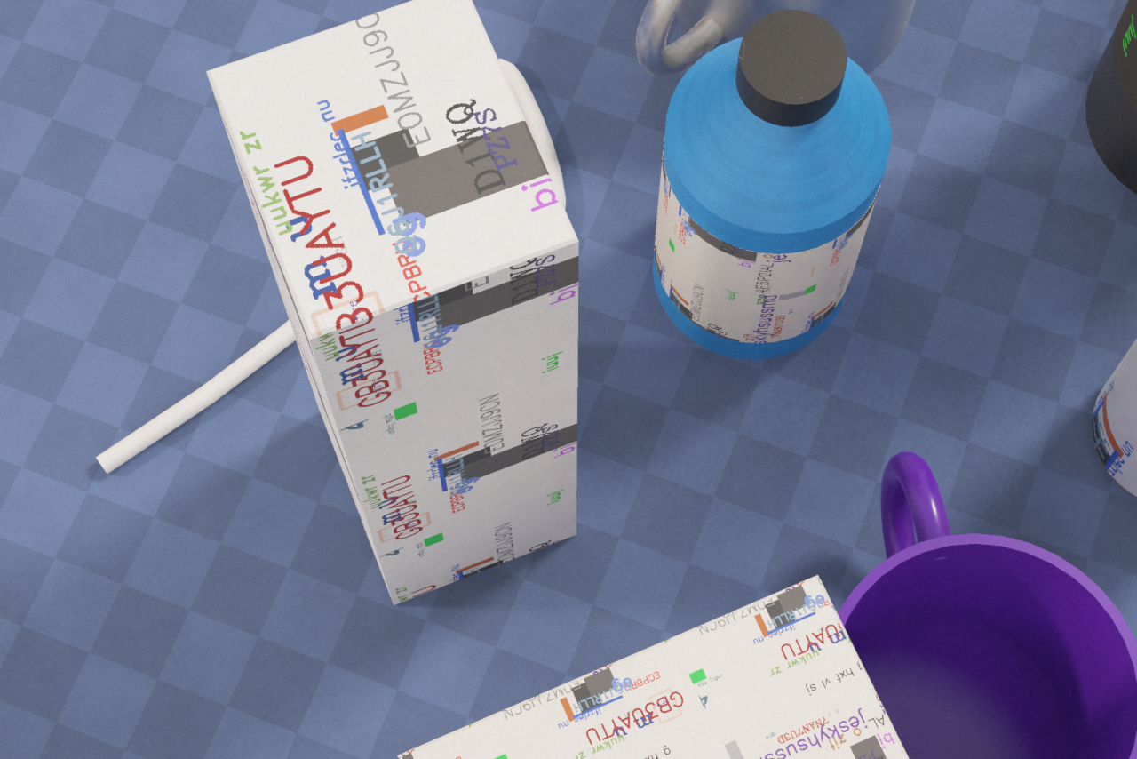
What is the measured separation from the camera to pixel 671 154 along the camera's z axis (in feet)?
1.968

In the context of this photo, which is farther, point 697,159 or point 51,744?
point 51,744

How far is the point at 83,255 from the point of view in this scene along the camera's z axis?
698 millimetres

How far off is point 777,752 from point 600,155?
0.295m

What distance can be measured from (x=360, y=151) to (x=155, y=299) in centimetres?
25.4

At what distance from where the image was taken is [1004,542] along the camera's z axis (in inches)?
22.59

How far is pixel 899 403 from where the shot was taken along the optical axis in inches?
26.71

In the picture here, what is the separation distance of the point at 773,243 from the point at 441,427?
130 mm

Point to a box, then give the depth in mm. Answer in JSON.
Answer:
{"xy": [419, 282], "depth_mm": 446}

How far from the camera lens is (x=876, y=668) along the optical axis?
642 millimetres

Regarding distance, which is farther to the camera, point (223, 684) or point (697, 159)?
point (223, 684)

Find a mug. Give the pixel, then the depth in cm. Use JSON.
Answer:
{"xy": [988, 640], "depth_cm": 64.5}

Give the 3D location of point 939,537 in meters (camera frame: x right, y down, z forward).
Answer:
(0.107, 0.045, 0.585)

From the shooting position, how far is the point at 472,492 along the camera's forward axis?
0.581 meters

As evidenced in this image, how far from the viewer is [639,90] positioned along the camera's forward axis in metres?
0.721

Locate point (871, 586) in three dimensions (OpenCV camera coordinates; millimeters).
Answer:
(85, 58, 570)

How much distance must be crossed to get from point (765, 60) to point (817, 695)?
0.604 feet

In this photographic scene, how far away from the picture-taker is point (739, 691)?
474 mm

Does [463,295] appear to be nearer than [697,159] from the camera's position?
Yes
